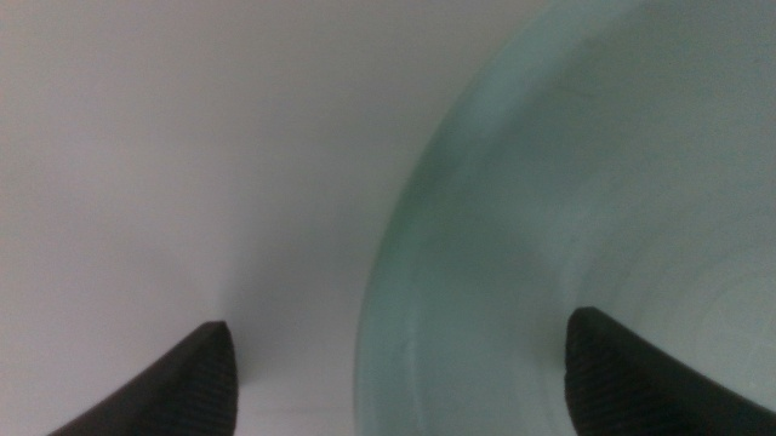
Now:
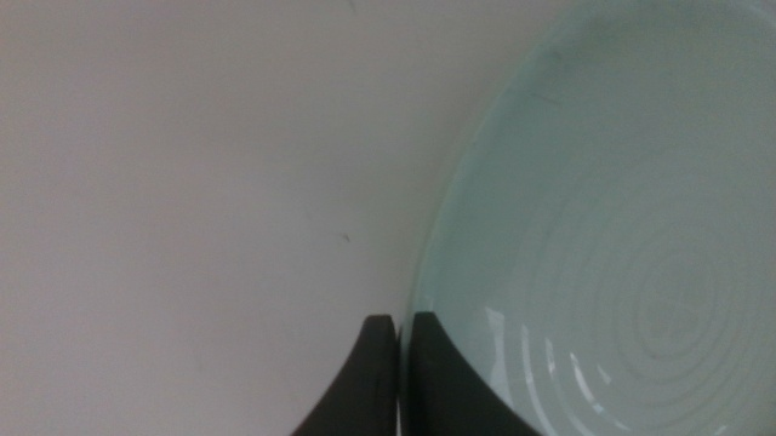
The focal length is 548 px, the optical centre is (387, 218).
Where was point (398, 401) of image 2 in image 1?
on the gripper
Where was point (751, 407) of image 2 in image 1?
out of view
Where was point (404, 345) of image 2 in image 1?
on the gripper
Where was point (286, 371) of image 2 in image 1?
out of view
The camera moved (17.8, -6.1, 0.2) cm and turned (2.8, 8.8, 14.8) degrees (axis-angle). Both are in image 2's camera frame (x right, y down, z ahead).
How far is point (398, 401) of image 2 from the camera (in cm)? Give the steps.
Same point in image 1: it moves with the camera, so can't triangulate
Estimated depth: about 10.7 cm
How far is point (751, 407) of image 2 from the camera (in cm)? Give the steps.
Same point in image 1: out of view, so can't triangulate
Estimated depth: about 15.6 cm
